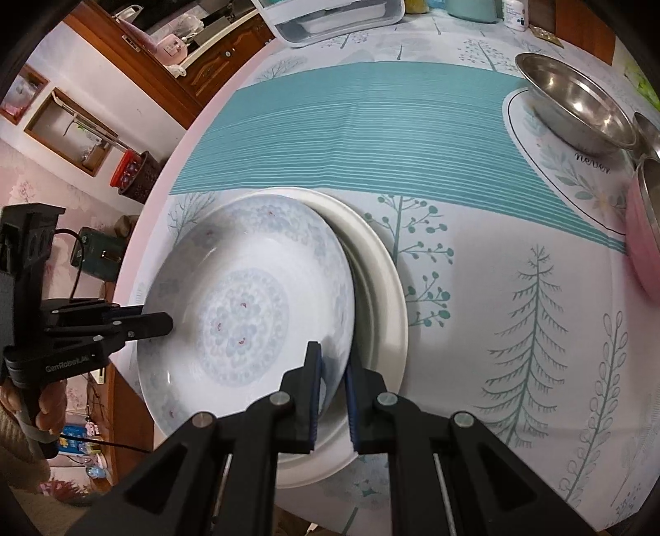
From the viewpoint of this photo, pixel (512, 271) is 5.1 inches away.
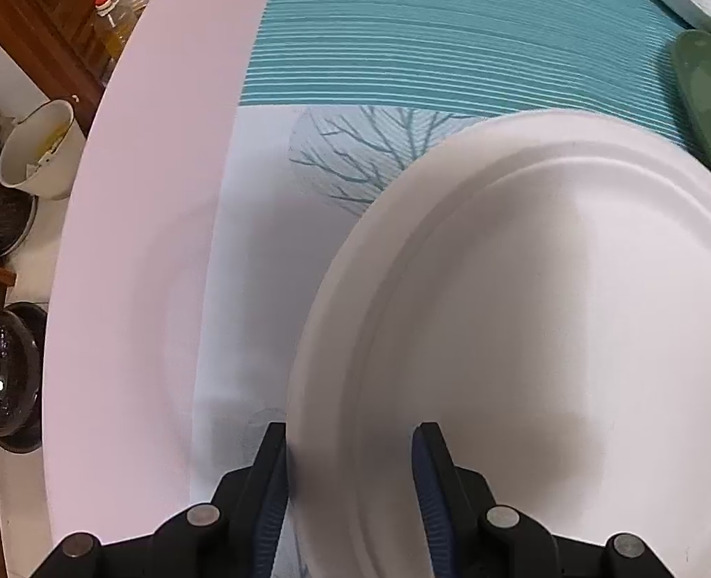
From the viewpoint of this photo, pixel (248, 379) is 5.5 inches away.
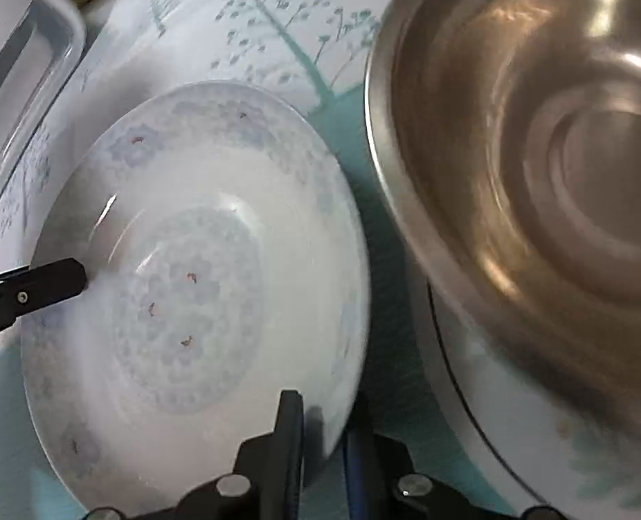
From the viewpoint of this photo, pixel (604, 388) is 2.4 inches away.
